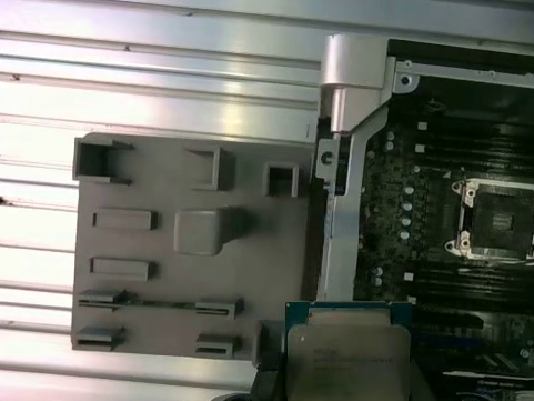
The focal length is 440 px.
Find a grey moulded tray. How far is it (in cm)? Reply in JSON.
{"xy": [188, 267], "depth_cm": 41.9}
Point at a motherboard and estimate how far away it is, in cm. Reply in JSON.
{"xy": [509, 228], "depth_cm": 40.8}
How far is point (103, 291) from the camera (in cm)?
41.4
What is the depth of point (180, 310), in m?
0.42
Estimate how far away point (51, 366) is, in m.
0.42
